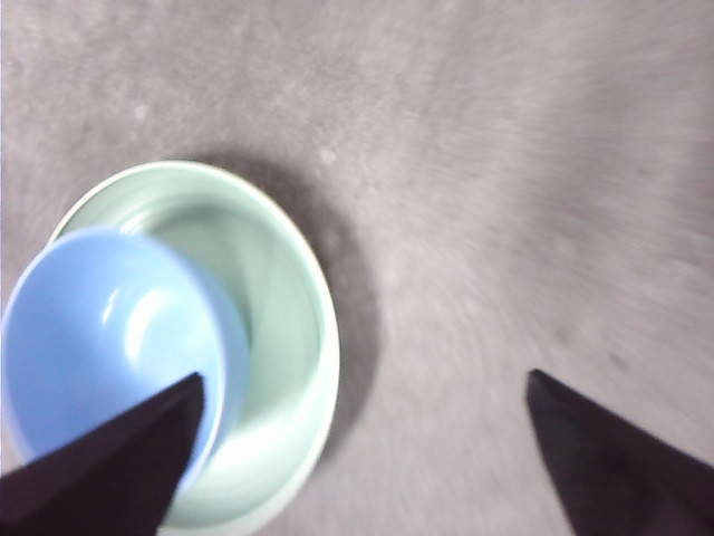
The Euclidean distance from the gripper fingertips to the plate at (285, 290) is 5.7 in.
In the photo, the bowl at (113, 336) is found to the left of the gripper.
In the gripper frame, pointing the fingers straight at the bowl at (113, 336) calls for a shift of 5.6 in left and 2.7 in down.
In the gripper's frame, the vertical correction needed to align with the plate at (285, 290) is 1.3 in down.
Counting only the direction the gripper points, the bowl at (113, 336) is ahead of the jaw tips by 5.8 in.
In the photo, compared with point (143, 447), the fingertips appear higher.
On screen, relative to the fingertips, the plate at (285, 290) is higher.
